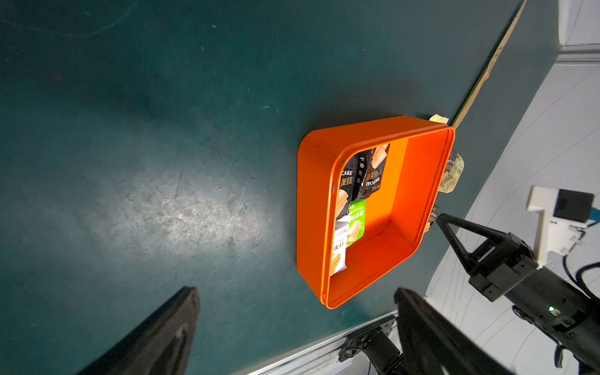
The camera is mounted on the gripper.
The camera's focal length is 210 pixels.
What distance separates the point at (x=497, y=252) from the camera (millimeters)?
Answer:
273 millimeters.
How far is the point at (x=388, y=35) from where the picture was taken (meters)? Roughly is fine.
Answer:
0.21 meters.
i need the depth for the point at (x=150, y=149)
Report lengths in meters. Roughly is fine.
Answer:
0.14 meters.
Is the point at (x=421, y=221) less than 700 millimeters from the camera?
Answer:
Yes.
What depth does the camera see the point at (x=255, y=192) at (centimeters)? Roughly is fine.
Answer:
20 centimeters.
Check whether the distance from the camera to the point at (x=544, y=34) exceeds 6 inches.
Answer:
Yes.
